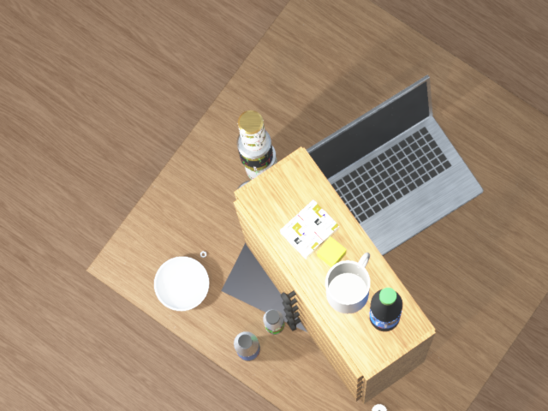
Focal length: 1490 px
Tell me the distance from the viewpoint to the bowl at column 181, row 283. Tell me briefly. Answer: It's roughly 3.36m from the lens.
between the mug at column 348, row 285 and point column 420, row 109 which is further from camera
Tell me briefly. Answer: The farther one is point column 420, row 109.
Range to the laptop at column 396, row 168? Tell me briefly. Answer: The depth is 3.39m.
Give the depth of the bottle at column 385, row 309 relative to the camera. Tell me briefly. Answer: Around 2.72m.
